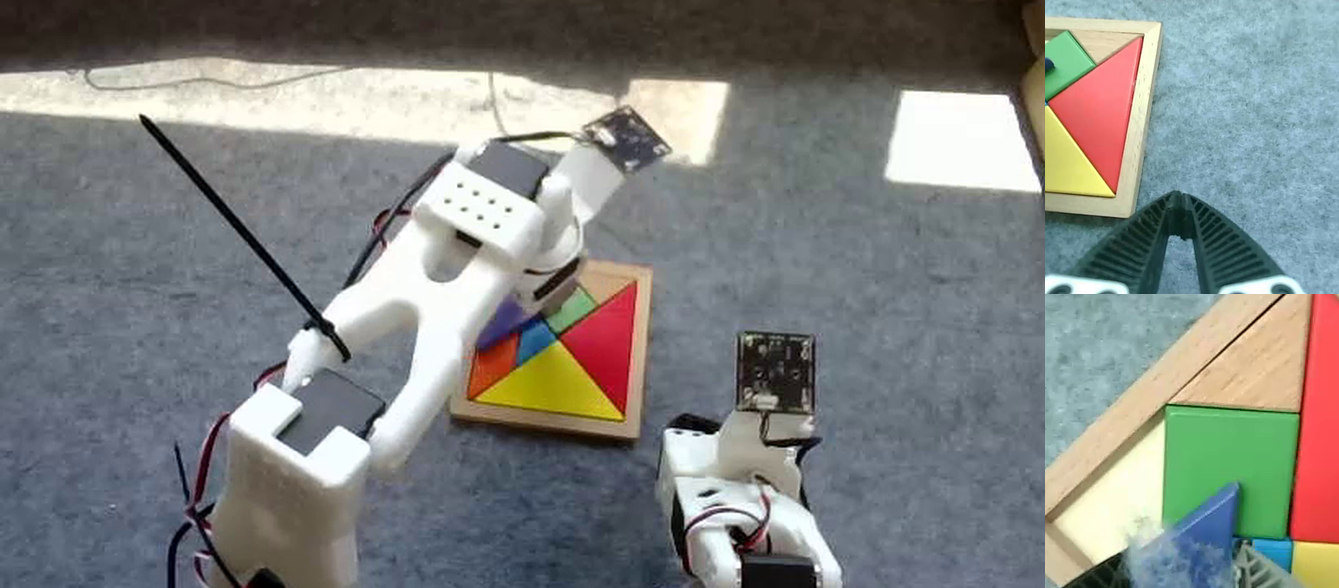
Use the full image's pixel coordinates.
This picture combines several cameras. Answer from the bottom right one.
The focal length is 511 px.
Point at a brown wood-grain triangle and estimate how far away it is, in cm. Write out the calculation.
Position in the image: (1261, 363)
Endpoints: (1239, 336), (1301, 403)
Size in pixels = √((1301 - 1239)² + (403 - 336)²) = 91 px
Actual size ≈ 2.3 cm
Distance from the camera = focal length × actual size / size in pixels = 511 × 2.3 / 91 = 12.9 cm
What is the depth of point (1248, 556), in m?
0.122
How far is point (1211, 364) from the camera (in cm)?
13.2
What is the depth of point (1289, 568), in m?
0.145
